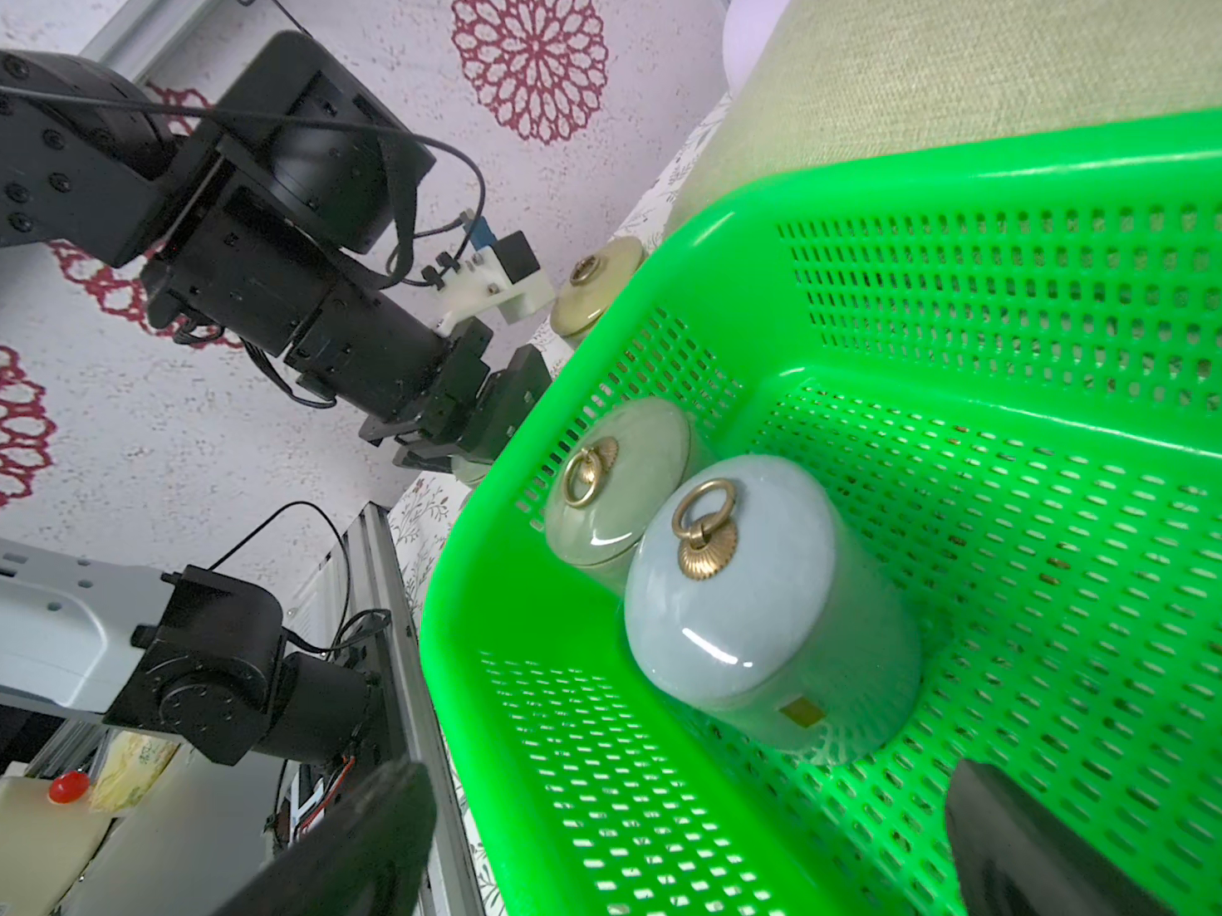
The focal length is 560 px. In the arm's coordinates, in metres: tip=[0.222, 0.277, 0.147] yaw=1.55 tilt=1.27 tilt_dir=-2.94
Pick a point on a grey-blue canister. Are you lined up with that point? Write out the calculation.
Grey-blue canister: at (759, 597)
Where the gripper would land if lowered straight down: (935, 903)
Offset right in the image ≈ -0.005 m
Offset up in the image ≈ 0.059 m
Image right, in the arm's axes = (cos(yaw), sin(yaw)) = (cos(1.55), sin(1.55)) = (0.021, 1.000)
Image up, in the arm's axes = (-sin(yaw), cos(yaw)) = (-1.000, 0.021)
Move = offset right × image right + offset up × image up = -0.005 × (0.021, 1.000) + 0.059 × (-1.000, 0.021) = (-0.059, -0.004) m
New position = tip + move = (0.222, 0.277) + (-0.059, -0.004) = (0.163, 0.273) m
Distance to move = √((-0.059)² + (-0.004)²) = 0.059 m
Lined up (within 0.02 m)? 0.059 ≥ 0.02, so no
